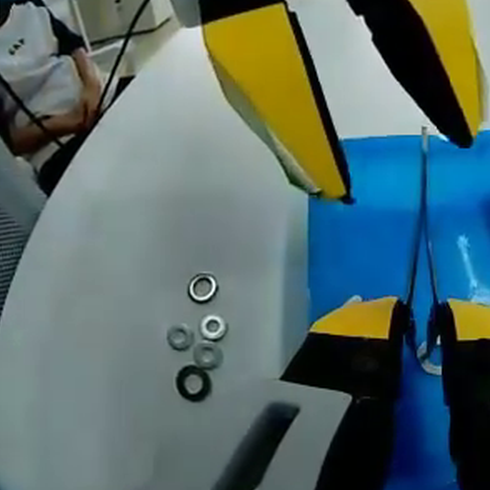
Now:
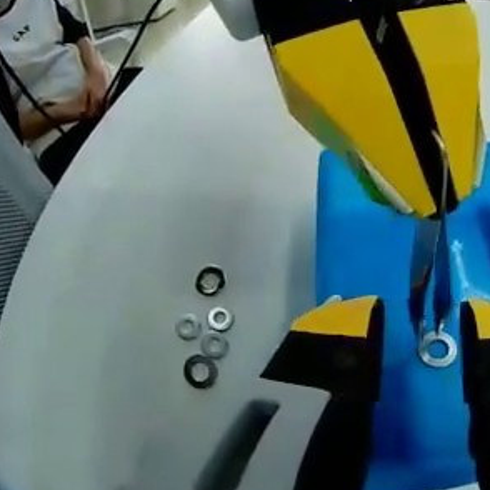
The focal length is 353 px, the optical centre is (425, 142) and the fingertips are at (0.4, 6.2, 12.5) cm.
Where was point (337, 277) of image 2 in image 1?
[331, 280]
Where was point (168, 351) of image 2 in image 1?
[161, 361]
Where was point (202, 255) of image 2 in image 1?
[195, 262]
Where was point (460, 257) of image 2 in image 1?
[467, 253]
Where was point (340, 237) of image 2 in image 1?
[334, 238]
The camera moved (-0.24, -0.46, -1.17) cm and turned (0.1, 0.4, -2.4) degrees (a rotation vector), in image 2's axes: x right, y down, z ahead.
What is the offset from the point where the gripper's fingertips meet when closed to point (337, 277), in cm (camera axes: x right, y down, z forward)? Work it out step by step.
In image 1: (331, 280)
Lens distortion: too large to triangulate
Estimated depth ≈ 16.9 cm
Right of the camera ≈ -4.6 cm
Down from the camera ≈ 7.0 cm
From the fingertips = (right, down, depth) - fingertips = (-4.6, 7.0, 16.9) - (0.4, 6.2, 12.5) = (-5.0, 0.8, 4.4) cm
Between the fingers? no
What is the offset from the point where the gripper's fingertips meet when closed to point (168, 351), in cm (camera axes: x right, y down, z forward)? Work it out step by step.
In image 1: (161, 361)
Lens distortion: too large to triangulate
Estimated depth ≈ 12.2 cm
Right of the camera ≈ -13.4 cm
Down from the camera ≈ 10.9 cm
From the fingertips = (right, down, depth) - fingertips = (-13.4, 10.9, 12.2) - (0.4, 6.2, 12.5) = (-13.8, 4.7, -0.3) cm
Between the fingers? no
